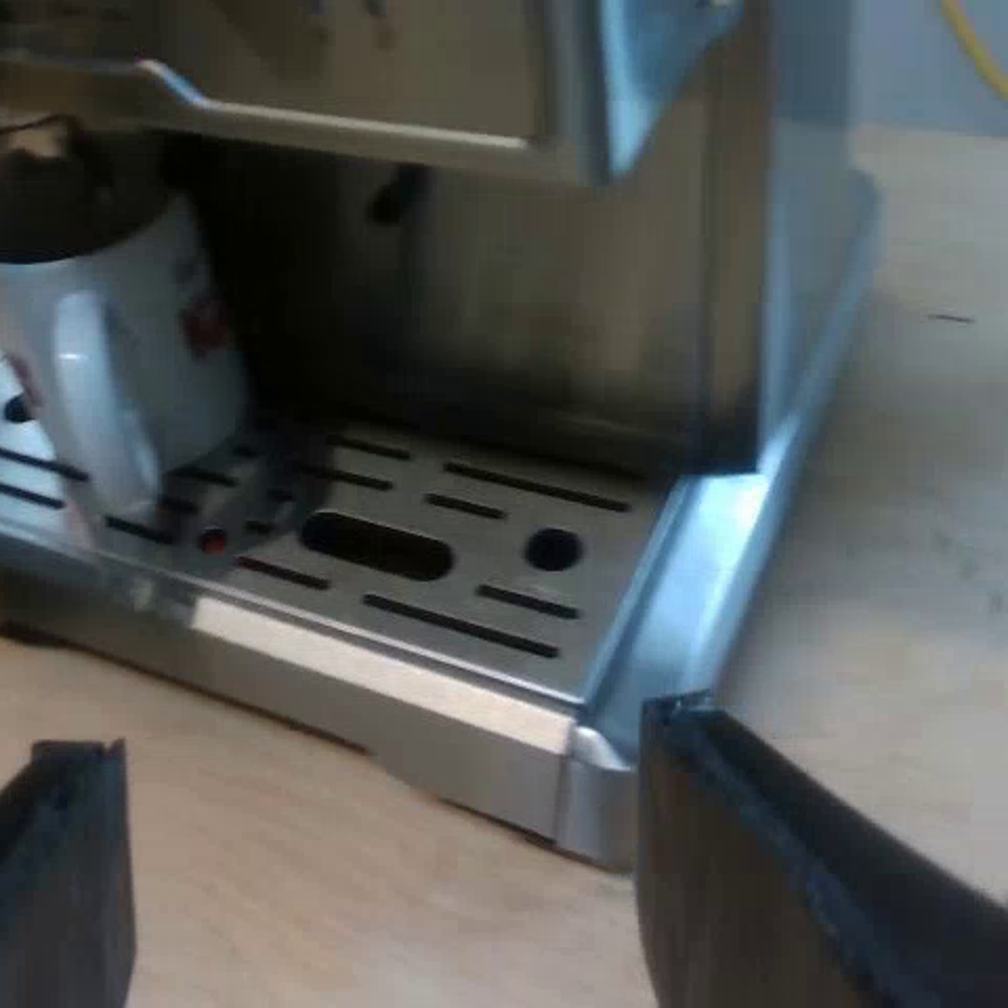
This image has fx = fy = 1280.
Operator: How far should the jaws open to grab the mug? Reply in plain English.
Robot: Just about 7.5 cm.
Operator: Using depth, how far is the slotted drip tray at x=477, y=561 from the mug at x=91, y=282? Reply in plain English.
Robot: It comes to 15.1 cm.
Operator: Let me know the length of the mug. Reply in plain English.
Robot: Probably 11.5 cm.
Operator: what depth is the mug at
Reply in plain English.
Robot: Estimated at 40.0 cm.
